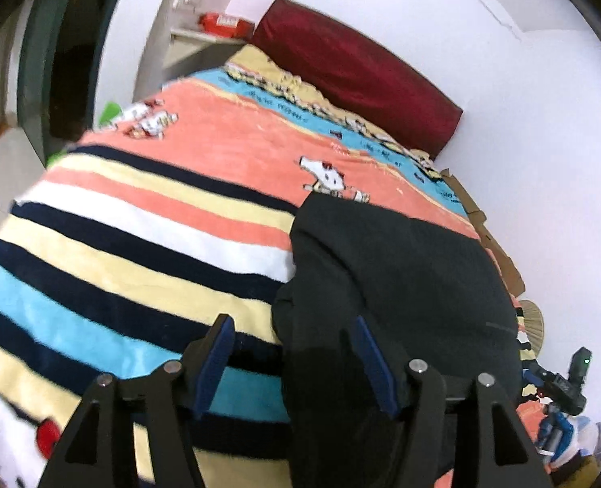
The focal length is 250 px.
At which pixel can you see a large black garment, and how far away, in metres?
[400, 271], 0.218 metres

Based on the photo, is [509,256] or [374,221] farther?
[509,256]

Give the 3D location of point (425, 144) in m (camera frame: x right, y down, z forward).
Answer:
(0.883, -0.704, 1.490)

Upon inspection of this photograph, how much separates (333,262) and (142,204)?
26.0 centimetres

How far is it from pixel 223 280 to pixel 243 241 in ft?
0.228

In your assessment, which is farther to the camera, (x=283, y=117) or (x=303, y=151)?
(x=283, y=117)

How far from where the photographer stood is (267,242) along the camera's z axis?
33.9 cm

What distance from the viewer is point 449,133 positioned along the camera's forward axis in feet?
4.683

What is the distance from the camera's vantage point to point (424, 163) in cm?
136.1

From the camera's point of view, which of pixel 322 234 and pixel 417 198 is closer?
pixel 322 234

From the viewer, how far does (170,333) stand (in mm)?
205

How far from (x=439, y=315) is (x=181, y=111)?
2.166ft

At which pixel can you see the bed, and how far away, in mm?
[138,222], 263 mm

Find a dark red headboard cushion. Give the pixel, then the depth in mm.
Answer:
(359,69), 1173 mm

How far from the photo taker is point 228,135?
51.1 centimetres

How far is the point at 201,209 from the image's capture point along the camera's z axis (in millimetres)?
328

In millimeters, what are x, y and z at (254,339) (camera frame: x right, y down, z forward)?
(-47, 98, 239)

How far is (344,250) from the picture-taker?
0.226m

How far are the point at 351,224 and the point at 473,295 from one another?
0.522 ft

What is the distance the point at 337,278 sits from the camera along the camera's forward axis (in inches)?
8.20
